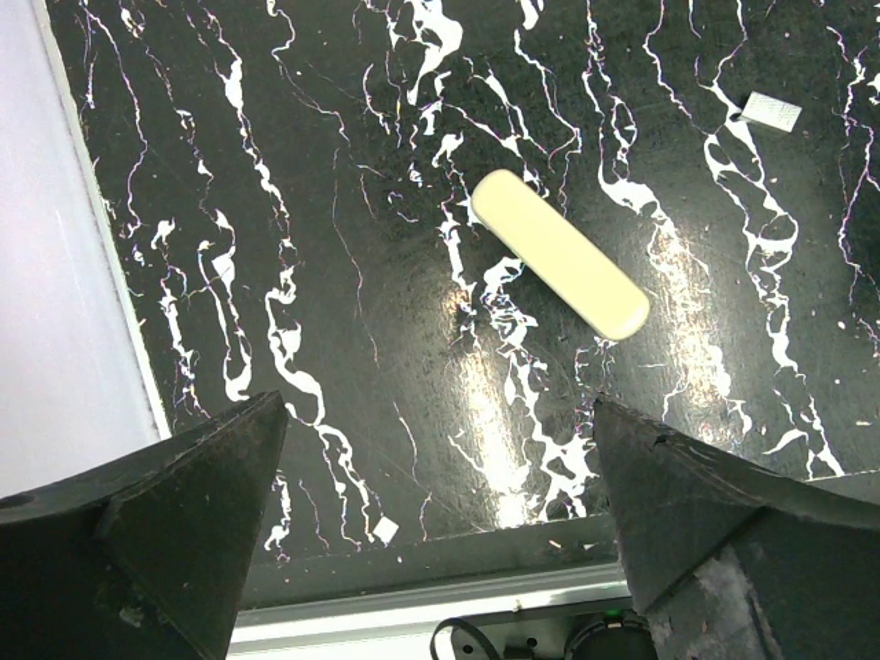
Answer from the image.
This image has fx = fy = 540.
The real width of the pale cream rounded bar at column 560, row 255 is roughly three centimetres.
At full length, the pale cream rounded bar at column 560, row 255 measures close to ten centimetres.
Along the camera's viewing axis, the pale cream rounded bar at column 560, row 255 is twenty-five centimetres out.
